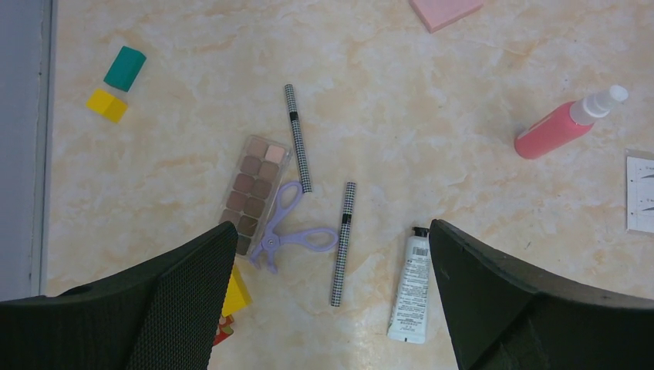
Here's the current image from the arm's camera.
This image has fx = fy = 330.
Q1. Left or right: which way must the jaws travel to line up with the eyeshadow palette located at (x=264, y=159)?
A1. left

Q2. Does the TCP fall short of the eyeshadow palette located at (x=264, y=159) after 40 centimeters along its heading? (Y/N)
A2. N

